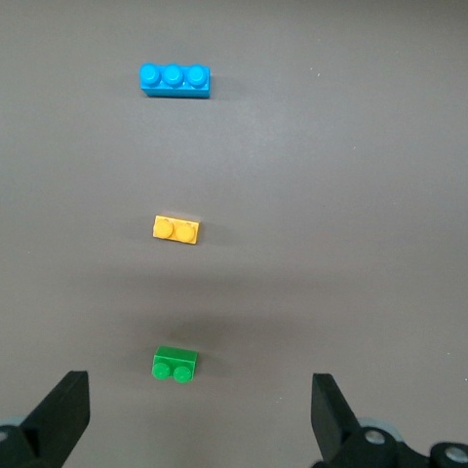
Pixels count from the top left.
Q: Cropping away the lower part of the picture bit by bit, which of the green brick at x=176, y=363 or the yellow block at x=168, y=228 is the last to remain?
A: the yellow block
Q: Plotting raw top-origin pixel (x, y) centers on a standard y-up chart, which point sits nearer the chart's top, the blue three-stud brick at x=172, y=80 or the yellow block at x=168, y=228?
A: the yellow block
